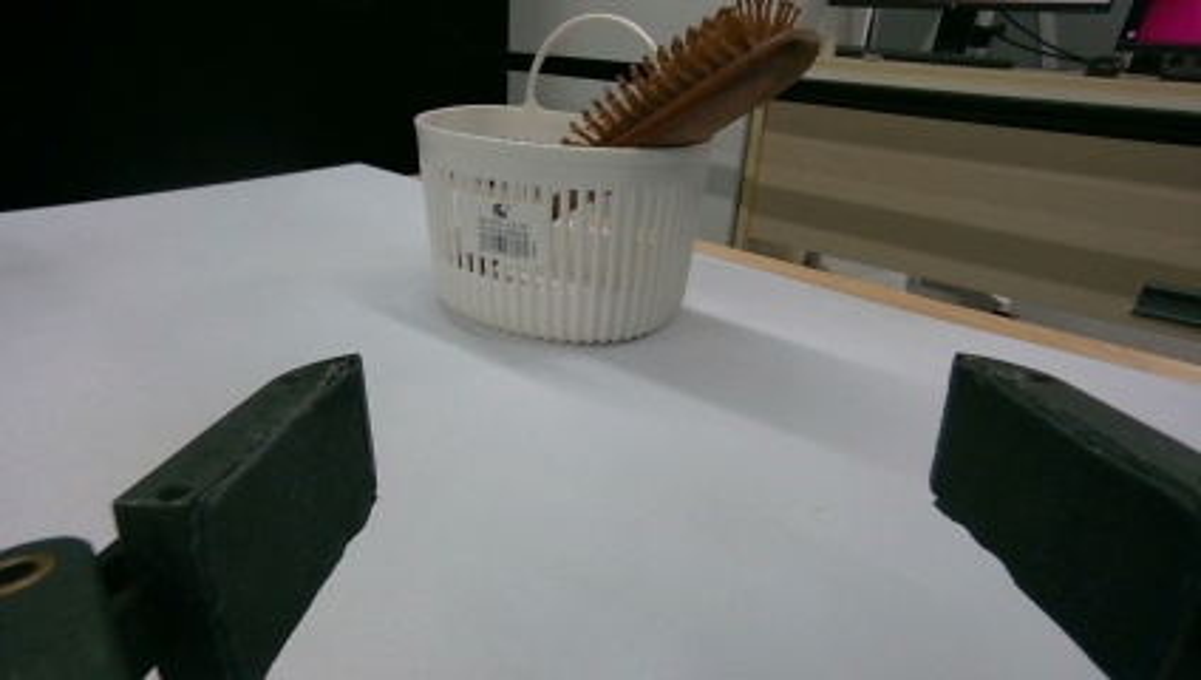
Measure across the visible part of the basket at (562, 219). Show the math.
True size ≈ 14.5 cm
Edges: (424, 200), (705, 164)
Size in pixels = √((705 - 424)² + (200 - 164)²) = 283 px
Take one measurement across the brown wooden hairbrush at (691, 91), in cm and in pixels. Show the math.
True size ≈ 4.2 cm
Edges: (666, 50), (716, 129)
Size in pixels = √((716 - 666)² + (129 - 50)²) = 93 px
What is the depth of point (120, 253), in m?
0.406
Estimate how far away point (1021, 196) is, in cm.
118.5
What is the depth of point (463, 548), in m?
0.192
